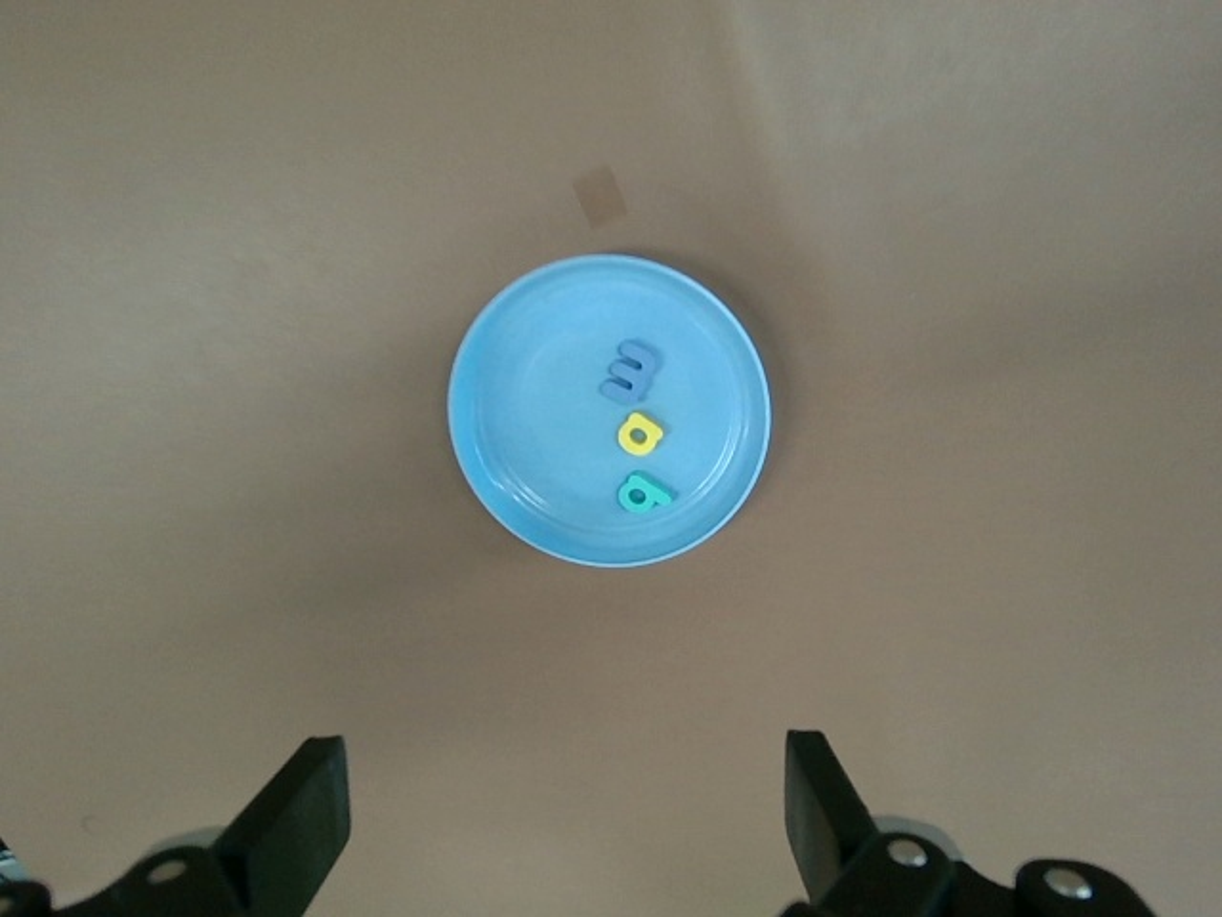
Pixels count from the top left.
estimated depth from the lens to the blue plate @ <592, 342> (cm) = 46.0
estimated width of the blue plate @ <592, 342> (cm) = 19.9
